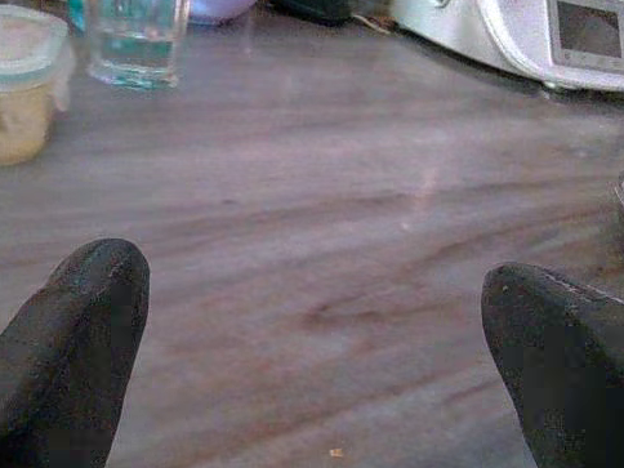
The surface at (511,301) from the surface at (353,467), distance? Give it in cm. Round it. That's roughly 7 cm.
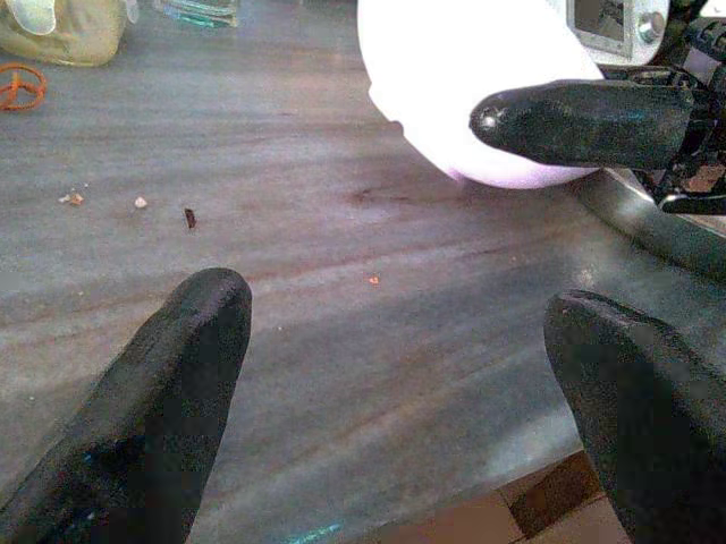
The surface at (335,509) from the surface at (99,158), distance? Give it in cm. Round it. That's roughly 14 cm.
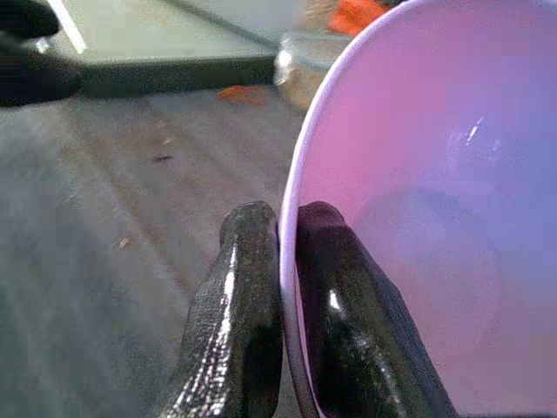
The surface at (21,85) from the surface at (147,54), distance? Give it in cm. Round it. That's roughly 14 cm.
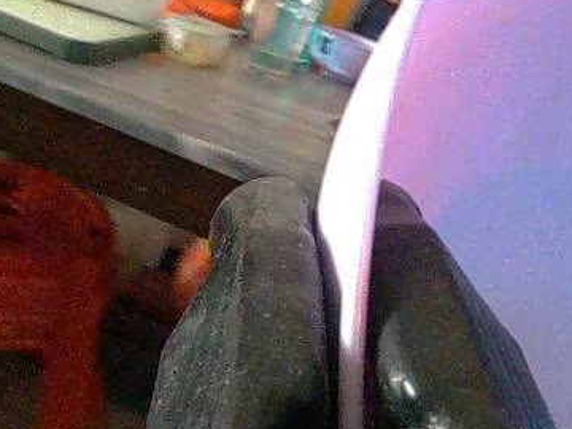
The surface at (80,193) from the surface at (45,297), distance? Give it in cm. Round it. That's roughly 19 cm.
